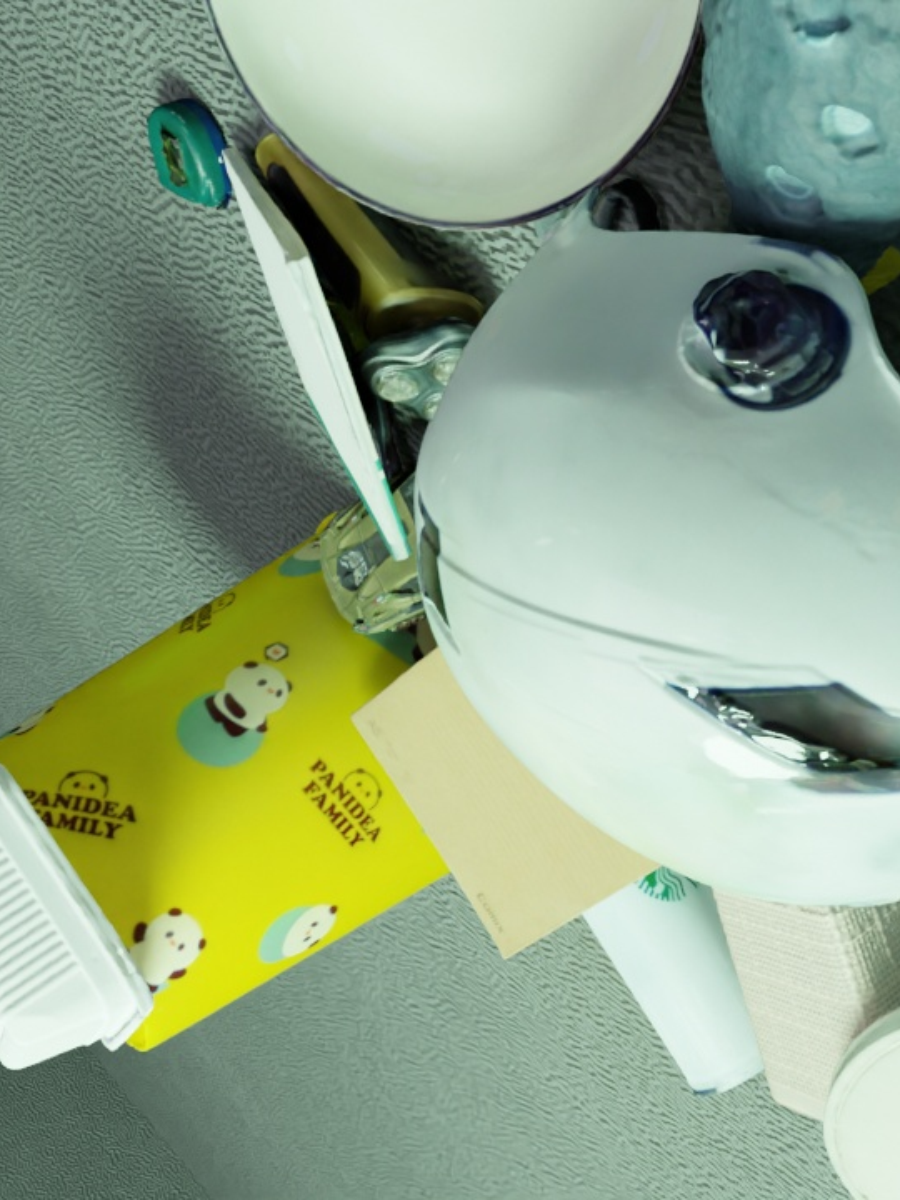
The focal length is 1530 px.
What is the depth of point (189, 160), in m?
0.805
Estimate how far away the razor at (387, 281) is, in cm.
70.3
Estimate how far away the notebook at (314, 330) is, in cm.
74.5
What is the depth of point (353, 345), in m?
0.777
